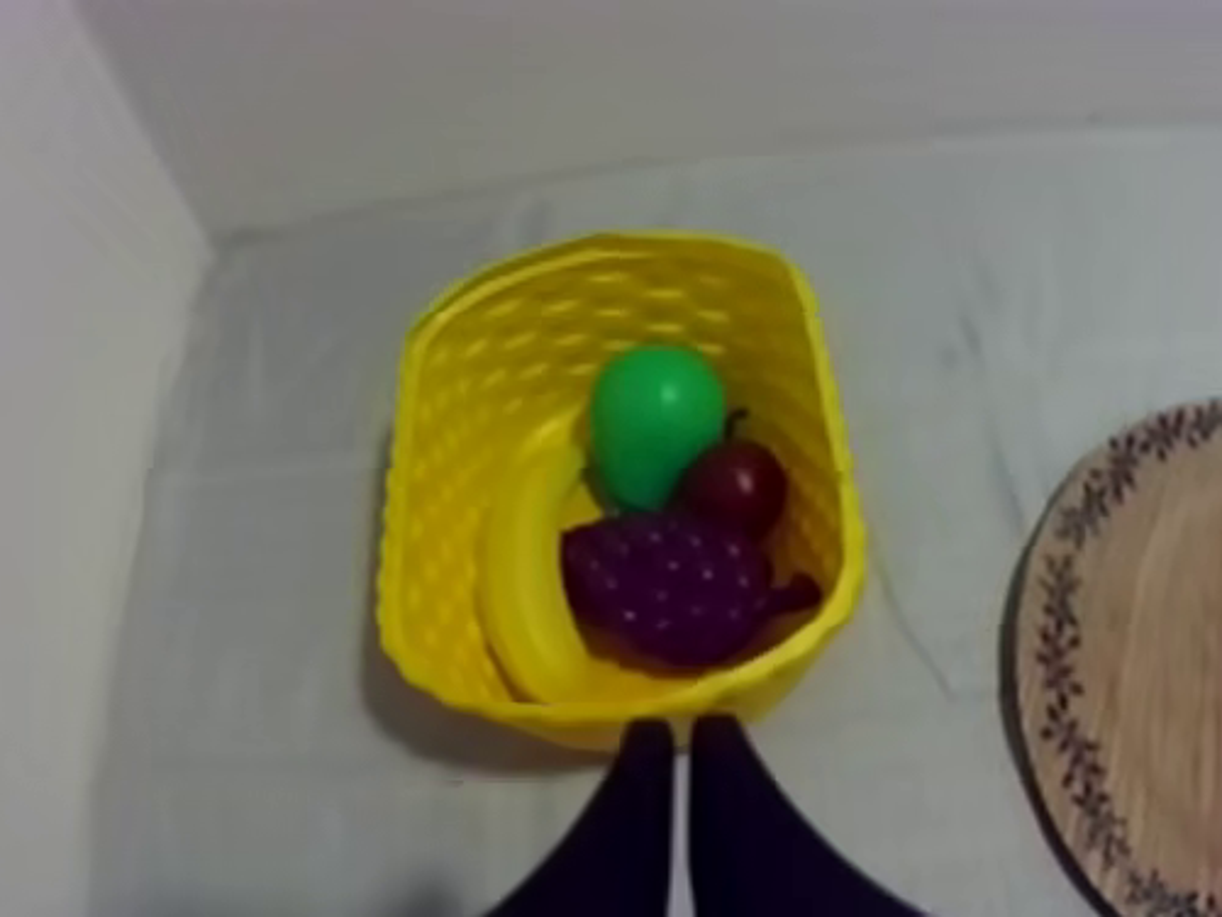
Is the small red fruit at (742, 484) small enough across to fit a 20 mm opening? No.
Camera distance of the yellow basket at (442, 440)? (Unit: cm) 42.0 cm.
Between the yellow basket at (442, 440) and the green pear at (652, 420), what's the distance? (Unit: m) 0.098 m.
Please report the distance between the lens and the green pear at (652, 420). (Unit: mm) 444 mm.
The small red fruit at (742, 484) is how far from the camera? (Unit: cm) 43.0 cm.
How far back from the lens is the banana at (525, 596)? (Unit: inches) 16.8 in.
